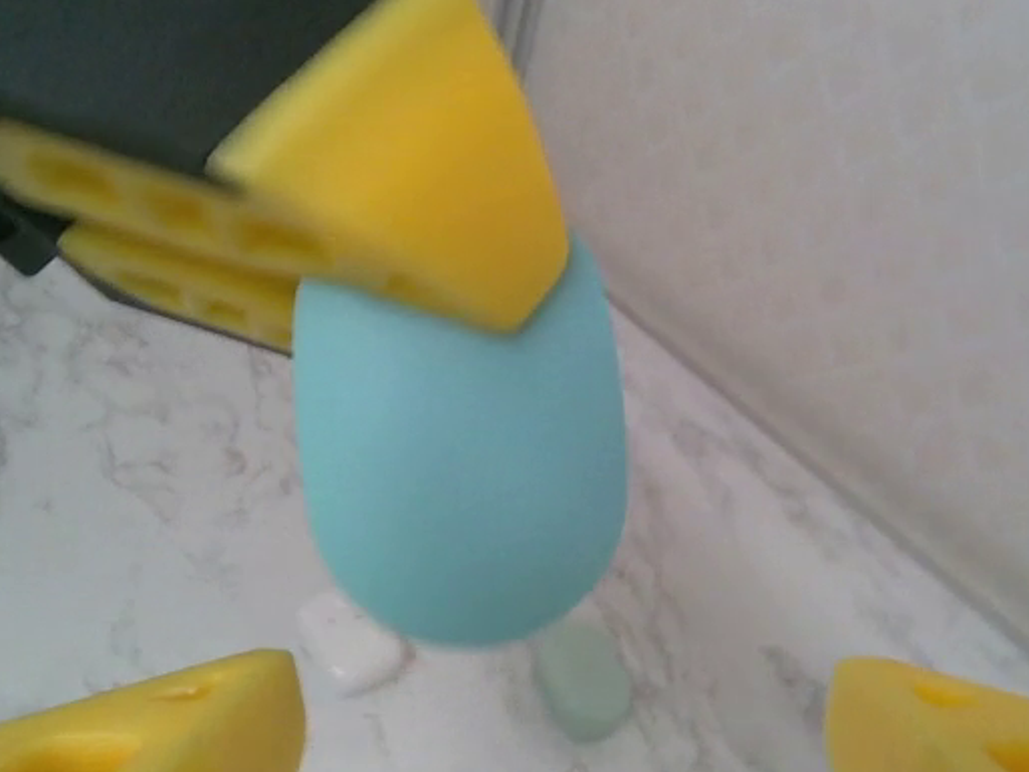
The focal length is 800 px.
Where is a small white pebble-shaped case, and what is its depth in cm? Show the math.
Position in the image: (350, 642)
Edge pixels: (307, 603), (387, 683)
Apparent size = √((387 − 307)² + (683 − 603)²) = 113 px
True size ≈ 5.8 cm
Distance from the camera = focal length × true size ÷ apparent size = 800 × 5.8 ÷ 113 = 41.1 cm
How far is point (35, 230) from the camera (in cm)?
12.1
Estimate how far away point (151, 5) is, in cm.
7.4
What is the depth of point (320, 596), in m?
0.415
